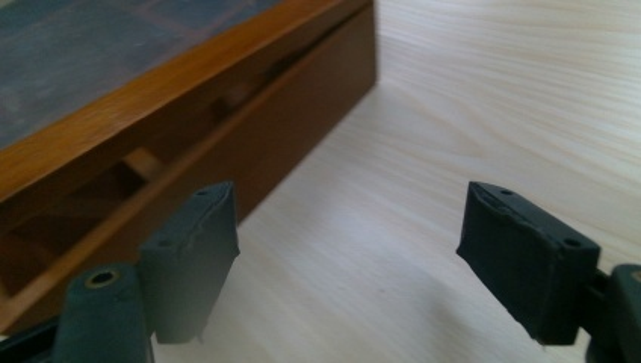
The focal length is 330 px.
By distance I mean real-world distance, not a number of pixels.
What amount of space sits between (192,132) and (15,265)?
0.221 feet

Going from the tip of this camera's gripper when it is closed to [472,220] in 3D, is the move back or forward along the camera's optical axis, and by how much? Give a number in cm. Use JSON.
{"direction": "back", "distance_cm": 2.3}

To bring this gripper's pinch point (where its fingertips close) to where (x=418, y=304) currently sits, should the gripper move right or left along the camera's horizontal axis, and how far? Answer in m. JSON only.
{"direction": "right", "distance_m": 0.030}

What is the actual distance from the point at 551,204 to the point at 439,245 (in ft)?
0.174

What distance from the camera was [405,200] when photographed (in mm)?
157

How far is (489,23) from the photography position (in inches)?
8.63

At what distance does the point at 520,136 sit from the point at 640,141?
0.163ft

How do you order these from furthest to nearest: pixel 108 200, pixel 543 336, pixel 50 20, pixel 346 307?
1. pixel 50 20
2. pixel 346 307
3. pixel 108 200
4. pixel 543 336

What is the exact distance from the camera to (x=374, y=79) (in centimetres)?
20.0

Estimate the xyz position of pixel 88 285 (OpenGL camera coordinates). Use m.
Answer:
(-0.039, -0.017, -0.055)

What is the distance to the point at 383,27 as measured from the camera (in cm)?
23.6

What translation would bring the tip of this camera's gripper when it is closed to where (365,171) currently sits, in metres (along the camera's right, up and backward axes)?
(0.014, 0.011, -0.058)

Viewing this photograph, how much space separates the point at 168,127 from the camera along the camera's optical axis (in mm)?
116

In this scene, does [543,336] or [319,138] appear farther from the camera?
[319,138]

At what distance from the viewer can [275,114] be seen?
0.485ft

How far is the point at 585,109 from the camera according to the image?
16.8 centimetres

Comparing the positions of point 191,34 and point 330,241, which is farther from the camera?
point 191,34

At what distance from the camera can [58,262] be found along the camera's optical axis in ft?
0.344

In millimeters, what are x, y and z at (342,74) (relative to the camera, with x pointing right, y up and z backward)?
(12, 56, -173)

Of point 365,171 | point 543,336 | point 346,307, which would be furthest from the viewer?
point 365,171

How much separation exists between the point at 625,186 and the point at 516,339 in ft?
0.282

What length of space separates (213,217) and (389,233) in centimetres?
9.5

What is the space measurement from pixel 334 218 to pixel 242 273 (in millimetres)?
50

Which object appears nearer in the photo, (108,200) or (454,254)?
(108,200)

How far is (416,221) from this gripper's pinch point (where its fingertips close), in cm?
5.3

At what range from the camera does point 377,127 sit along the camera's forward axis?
0.185 metres

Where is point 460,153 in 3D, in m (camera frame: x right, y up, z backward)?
(0.071, 0.014, -0.166)
